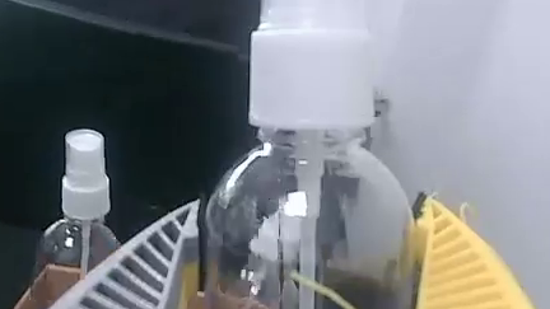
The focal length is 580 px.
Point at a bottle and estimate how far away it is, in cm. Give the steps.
Position in the image: (79, 242)
Edges: (74, 267), (104, 147)
Size in the image = sqrt((104 - 74)^2 + (267 - 147)^2) = 124 px
Physical size: about 6.1 cm
Depth = focal length * physical size / size in the image = 580 * 6.1 / 124 = 28.5 cm
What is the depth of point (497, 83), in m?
1.478
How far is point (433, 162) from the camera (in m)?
1.651
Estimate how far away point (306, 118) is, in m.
0.110
